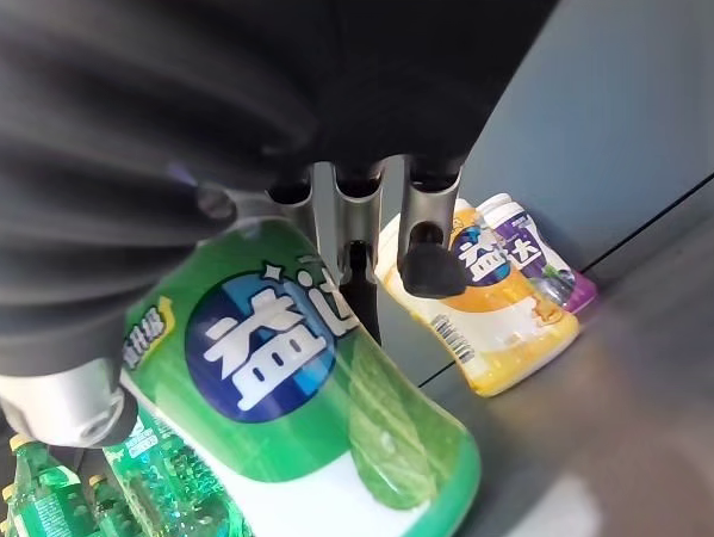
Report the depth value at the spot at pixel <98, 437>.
74 mm
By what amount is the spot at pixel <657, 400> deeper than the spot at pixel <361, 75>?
25 mm
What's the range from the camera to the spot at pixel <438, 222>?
129 mm
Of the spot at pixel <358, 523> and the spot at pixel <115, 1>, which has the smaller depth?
the spot at pixel <115, 1>
